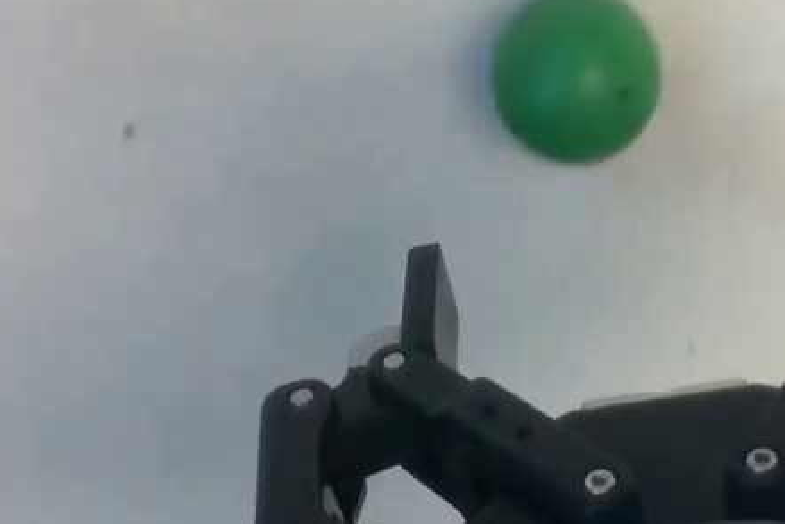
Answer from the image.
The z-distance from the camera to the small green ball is 26.3 centimetres.
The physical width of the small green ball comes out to 4.1 centimetres.
